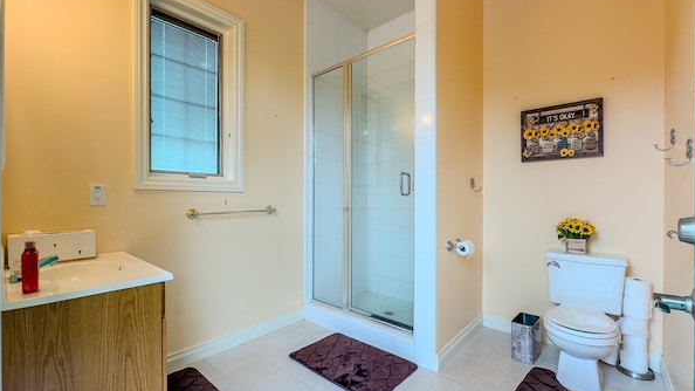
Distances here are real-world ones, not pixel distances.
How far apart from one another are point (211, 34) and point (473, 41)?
1962 mm

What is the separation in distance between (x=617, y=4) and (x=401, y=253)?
7.51 ft

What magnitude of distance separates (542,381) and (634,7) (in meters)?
2.43

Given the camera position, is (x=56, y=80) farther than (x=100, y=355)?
Yes

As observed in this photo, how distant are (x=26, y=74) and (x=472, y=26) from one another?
2736 mm

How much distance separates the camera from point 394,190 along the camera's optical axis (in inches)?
103

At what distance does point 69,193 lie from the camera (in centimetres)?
158

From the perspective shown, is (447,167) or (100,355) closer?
(100,355)

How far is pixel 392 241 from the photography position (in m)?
2.75

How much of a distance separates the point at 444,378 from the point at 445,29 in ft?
7.19

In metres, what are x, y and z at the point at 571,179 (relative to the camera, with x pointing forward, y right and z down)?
(2.20, 1.62, -0.11)

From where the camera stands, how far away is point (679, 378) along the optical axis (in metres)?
1.49

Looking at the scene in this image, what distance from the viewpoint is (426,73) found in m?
1.94

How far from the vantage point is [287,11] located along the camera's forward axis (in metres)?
2.57

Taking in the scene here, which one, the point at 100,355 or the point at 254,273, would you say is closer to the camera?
the point at 100,355

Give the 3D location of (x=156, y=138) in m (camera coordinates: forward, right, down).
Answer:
(1.95, -1.19, -0.35)

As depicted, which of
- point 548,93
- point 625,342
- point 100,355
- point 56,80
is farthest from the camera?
point 548,93

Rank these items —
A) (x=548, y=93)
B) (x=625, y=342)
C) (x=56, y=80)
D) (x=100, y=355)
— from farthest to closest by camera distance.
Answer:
(x=548, y=93) > (x=625, y=342) > (x=56, y=80) > (x=100, y=355)

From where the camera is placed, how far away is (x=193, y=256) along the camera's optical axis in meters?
2.04

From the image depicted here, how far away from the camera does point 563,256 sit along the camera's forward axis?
203 centimetres

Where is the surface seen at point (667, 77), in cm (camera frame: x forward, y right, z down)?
(183, 191, -70)

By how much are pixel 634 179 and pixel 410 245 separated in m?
1.54

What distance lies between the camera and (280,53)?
2526mm
